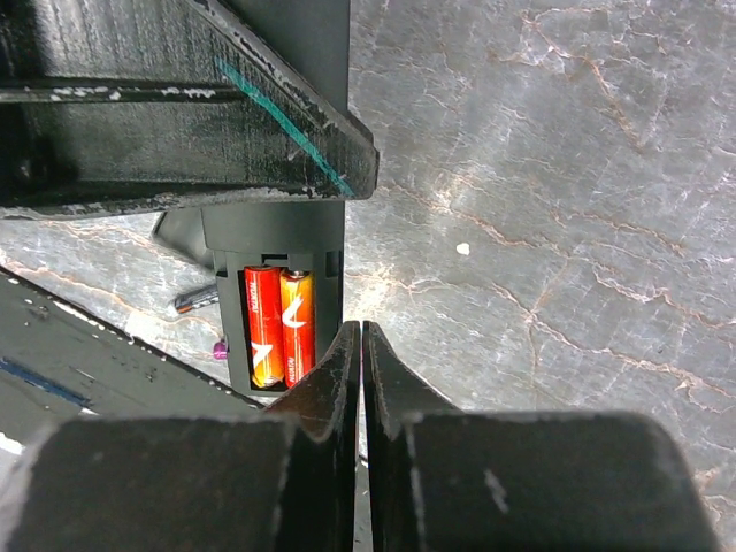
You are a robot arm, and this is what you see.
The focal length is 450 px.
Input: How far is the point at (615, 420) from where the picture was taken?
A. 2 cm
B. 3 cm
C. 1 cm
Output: B.
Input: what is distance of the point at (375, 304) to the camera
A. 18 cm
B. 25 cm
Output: B.
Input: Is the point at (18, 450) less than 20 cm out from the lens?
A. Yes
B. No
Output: B.
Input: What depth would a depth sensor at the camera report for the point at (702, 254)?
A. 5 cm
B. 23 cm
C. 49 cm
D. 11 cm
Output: B.
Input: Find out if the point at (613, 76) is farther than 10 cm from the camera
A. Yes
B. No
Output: A.
